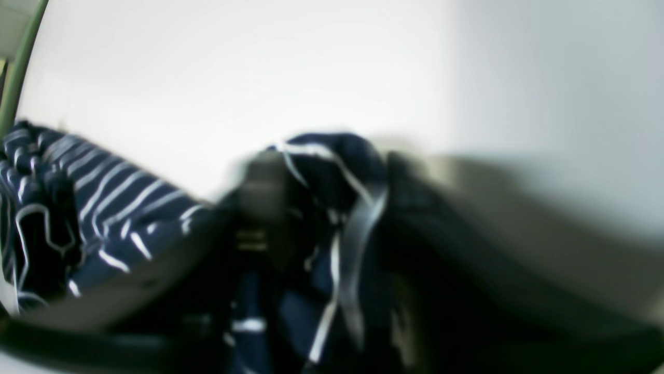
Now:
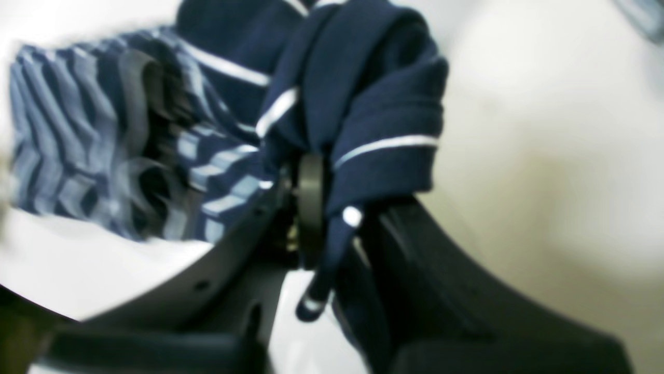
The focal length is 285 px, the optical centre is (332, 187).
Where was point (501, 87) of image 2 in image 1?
out of view
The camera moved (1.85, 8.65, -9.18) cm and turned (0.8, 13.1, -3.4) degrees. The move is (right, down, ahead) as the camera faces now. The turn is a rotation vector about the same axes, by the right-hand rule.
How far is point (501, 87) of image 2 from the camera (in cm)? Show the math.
Same point in image 1: out of view, so can't triangulate
Depth by eye ≈ 19.0 cm
